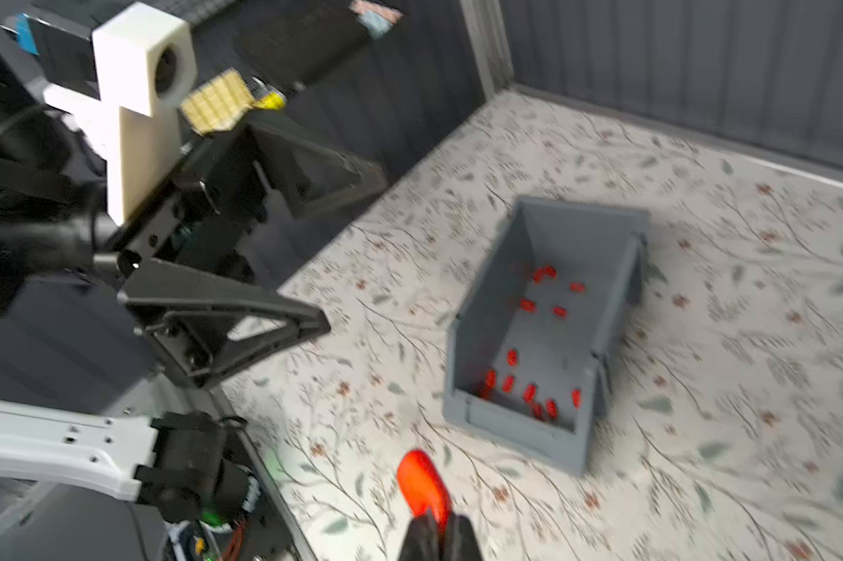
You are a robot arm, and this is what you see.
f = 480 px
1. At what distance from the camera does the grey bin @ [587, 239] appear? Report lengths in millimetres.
567
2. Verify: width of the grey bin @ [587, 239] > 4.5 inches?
Yes
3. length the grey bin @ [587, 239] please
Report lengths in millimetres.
259
